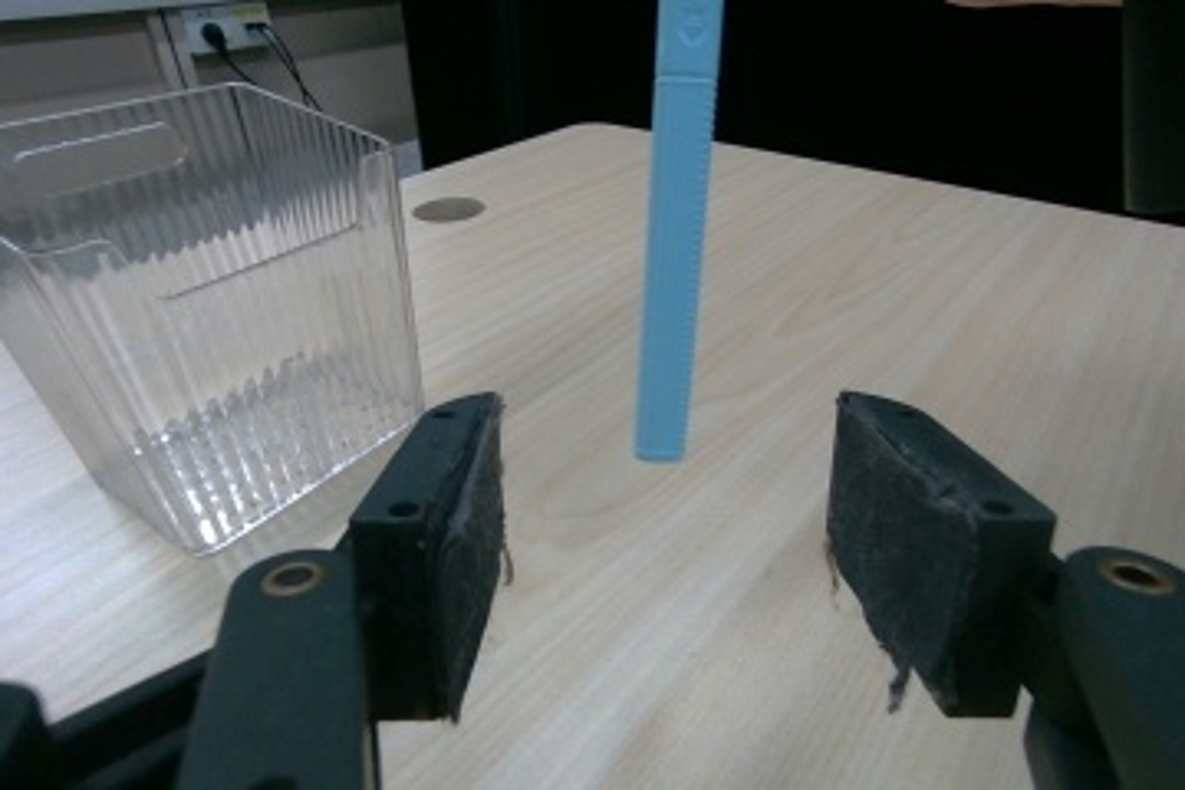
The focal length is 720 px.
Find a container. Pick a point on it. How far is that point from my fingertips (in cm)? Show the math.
Where the fingertips would meet: at (673, 442), depth: about 11.4 cm
Container: at (169, 232), depth: about 26.4 cm
Ahead = object depth - fingertip depth = 26.4 - 11.4 = 15.0 cm
Right of the fingertips: about -17.4 cm
Down from the fingertips: about -6.8 cm
Distance = sqrt(ahead^2 + right^2 + down^2) = sqrt(15.0^2 + (-17.4)^2 + (-6.8)^2) = 24.0 cm
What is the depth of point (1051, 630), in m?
0.065
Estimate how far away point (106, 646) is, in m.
0.197
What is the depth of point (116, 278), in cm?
17.4
